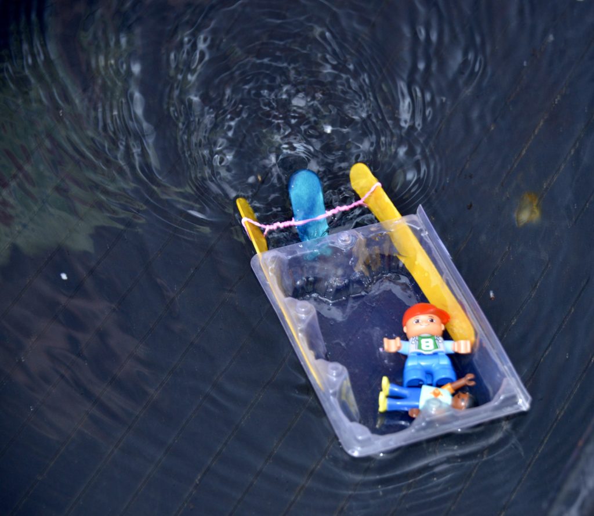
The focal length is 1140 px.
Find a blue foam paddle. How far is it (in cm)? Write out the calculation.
Position in the image: (307, 204)
Edge pixels: (301, 169), (314, 238)
Size in the image = sqrt((314 - 301)**2 + (238 - 169)**2) = 70 px
Real size ~ 4.5 cm
Distance from the camera = focal length * real size / size in the image = 1140 * 4.5 / 70 = 73.3 cm
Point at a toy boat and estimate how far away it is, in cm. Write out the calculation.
Position in the image: (372, 308)
Edge pixels: (243, 198), (464, 426)
Size in the image = sqrt((464 - 243)**2 + (426 - 198)**2) = 318 px
Real size ~ 20.0 cm
Distance from the camera = focal length * real size / size in the image = 1140 * 20.0 / 318 = 71.7 cm
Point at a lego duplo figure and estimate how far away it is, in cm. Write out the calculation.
Position in the image: (423, 395)
Edge pixels: (379, 399), (474, 383)
Size in the image = sqrt((474 - 379)**2 + (399 - 383)**2) = 96 px
Real size ~ 5.7 cm
Distance from the camera = focal length * real size / size in the image = 1140 * 5.7 / 96 = 67.7 cm
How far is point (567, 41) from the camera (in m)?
0.814
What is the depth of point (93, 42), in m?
0.804
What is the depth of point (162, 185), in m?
0.768
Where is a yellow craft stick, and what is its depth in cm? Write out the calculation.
Position in the image: (260, 249)
Edge pixels: (239, 197), (322, 390)
Size in the image = sqrt((322 - 239)**2 + (390 - 197)**2) = 210 px
Real size ~ 13.6 cm
Distance from the camera = focal length * real size / size in the image = 1140 * 13.6 / 210 = 73.8 cm
